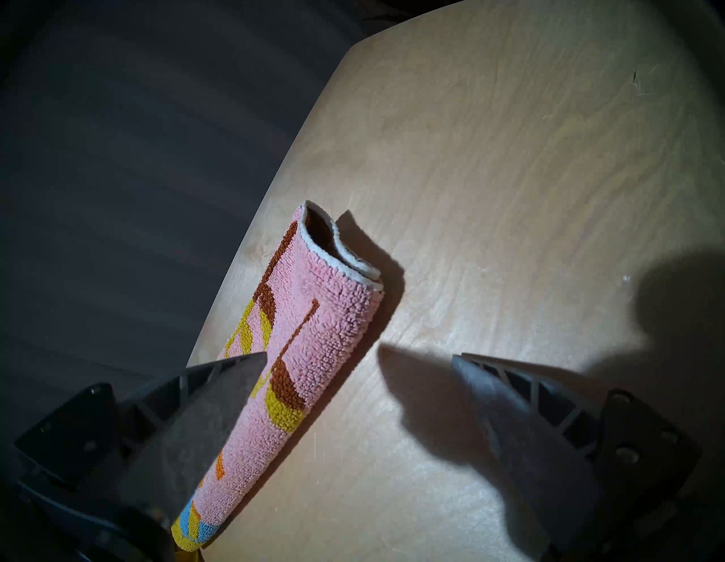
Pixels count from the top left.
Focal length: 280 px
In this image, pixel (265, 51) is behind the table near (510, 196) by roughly 23 inches.
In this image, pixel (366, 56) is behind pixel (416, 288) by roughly 7 inches.
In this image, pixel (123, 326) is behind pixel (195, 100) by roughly 6 inches.
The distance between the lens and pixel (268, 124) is 32 inches.
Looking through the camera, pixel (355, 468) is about 5 inches away.
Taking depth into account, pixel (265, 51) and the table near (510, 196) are 36 inches apart.
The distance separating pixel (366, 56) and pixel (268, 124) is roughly 24 inches.
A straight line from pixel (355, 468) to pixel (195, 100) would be 37 inches long.
